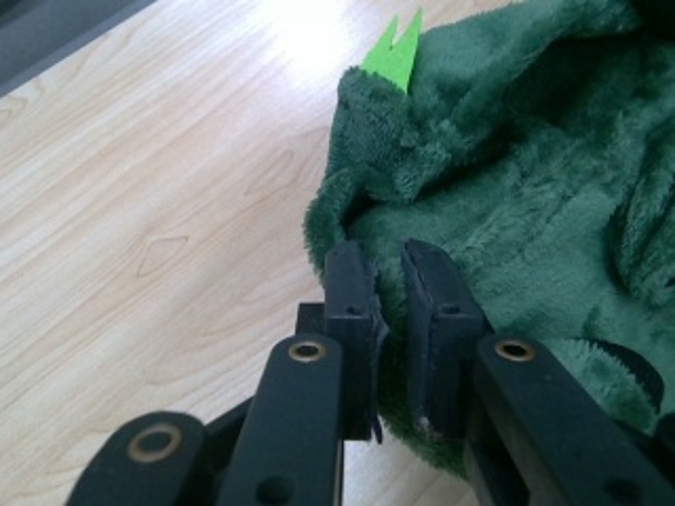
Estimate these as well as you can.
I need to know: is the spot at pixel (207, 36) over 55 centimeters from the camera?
no
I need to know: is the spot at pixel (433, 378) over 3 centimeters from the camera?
yes
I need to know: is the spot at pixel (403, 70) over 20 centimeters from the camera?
no
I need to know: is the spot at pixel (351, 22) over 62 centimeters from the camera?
no
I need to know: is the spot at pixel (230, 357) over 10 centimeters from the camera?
yes
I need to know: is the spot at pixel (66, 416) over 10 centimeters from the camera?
yes
